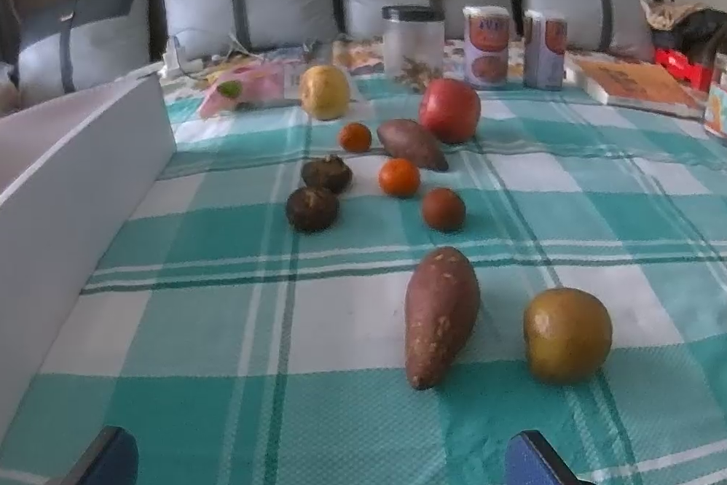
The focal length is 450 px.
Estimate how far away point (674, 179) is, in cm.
34.5
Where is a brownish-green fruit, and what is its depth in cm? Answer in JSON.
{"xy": [564, 323], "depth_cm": 18.4}
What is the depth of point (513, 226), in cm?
30.6
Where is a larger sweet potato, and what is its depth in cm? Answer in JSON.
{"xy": [443, 297], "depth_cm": 21.5}
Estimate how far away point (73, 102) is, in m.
0.414
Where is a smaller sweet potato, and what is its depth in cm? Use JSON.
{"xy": [403, 138], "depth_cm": 37.7}
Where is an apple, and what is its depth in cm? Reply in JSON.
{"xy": [452, 106], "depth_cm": 38.2}
